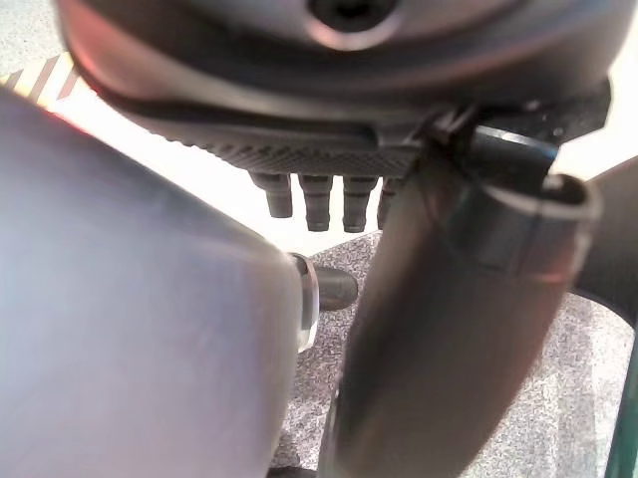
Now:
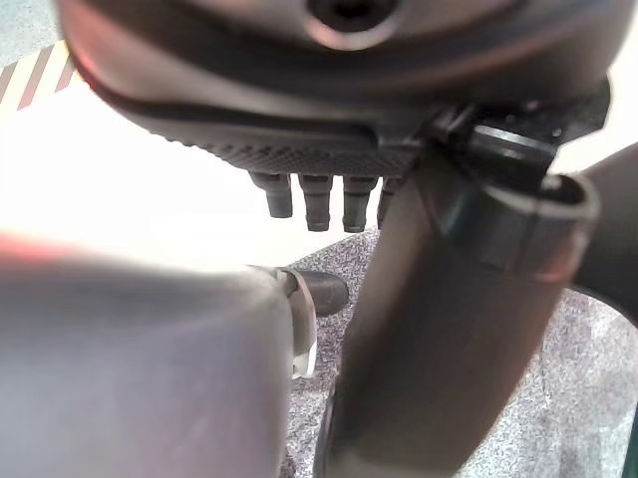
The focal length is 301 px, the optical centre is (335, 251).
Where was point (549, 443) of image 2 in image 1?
[546, 447]
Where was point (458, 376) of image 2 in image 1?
on the gripper
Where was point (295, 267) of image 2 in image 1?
[309, 263]
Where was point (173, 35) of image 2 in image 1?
on the gripper
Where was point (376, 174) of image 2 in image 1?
on the gripper
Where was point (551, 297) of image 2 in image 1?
on the gripper
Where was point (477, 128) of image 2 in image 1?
on the gripper
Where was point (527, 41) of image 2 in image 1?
on the gripper
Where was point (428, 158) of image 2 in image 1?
on the gripper
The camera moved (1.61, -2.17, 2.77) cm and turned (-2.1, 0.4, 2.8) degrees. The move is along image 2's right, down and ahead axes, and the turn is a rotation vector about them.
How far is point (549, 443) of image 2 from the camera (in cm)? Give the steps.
Match in image 1: (546, 447)
Lens distortion: small
Corrected for the turn = (546, 447) rotated by (2.1, -0.4, -2.8) degrees = (547, 421)
Disparity in y = 421 - 443 = -22 px
Pixels from centre = 421 - 251 = 170 px
Depth = (focal length * move down - pixels from centre * move ahead) / disparity = (301 * (-2.17) - 170 * 2.77) / (-22) = (-653.17 - 470.9) / (-22) = -1124.07 / (-22) = 51.1 cm
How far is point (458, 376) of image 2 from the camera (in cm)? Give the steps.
Match in image 1: it moves with the camera, so can't triangulate
Estimated depth ≈ 6.7 cm
